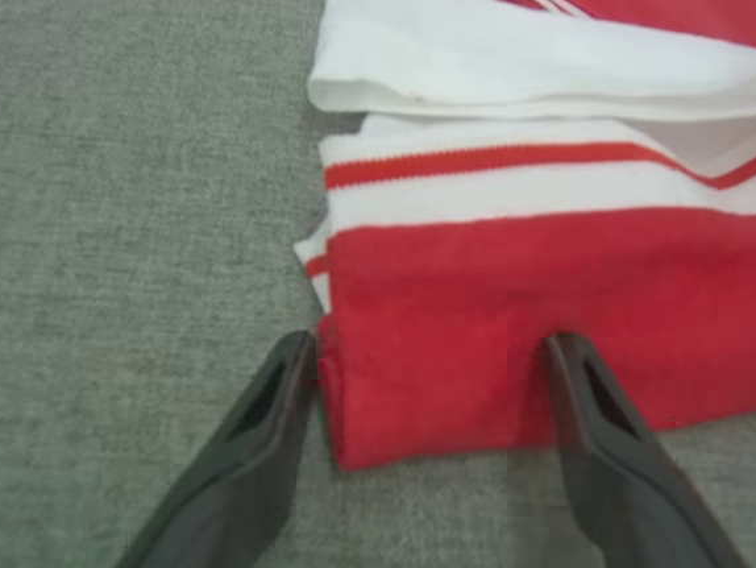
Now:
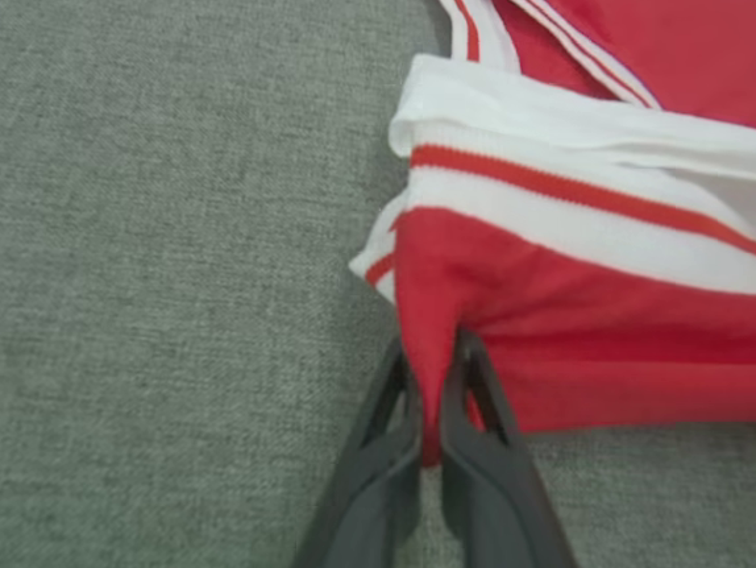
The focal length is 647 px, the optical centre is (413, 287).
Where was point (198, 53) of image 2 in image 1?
[74, 317]
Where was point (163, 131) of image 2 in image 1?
[1, 510]
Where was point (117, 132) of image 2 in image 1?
out of view
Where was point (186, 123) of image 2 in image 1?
[43, 483]
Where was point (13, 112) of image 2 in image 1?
out of view
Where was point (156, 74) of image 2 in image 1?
out of view
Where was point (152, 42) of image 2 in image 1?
out of view
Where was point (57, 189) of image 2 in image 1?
out of view
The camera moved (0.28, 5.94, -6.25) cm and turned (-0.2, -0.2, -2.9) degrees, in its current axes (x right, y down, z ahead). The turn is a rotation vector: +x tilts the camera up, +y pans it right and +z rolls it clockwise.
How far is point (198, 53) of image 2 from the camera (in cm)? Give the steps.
Match in image 1: (74, 317)
Lens distortion: small
Without the rotation = (74, 317) rotated by (0.2, 0.2, 2.9) degrees = (76, 298)
Shift in y = 298 − 53 = 245 px
Pixels from centre = 298 − 287 = 11 px
Depth = (focal length × move down − pixels from centre × move ahead) / shift = (647 × 5.94 − 11 × (-6.25)) / 245 = (3843.18 − (-68.75)) / 245 = 3911.93 / 245 = 16.0 cm
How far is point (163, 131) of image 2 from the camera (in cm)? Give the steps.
Match in image 1: (1, 510)
Lens distortion: small
Without the rotation = (1, 510) rotated by (0.2, 0.2, 2.9) degrees = (-6, 486)
Shift in y = 486 − 131 = 355 px
Pixels from centre = 486 − 287 = 199 px
Depth = (focal length × move down − pixels from centre × move ahead) / shift = (647 × 5.94 − 199 × (-6.25)) / 355 = (3843.18 − (-1243.75)) / 355 = 5086.93 / 355 = 14.3 cm
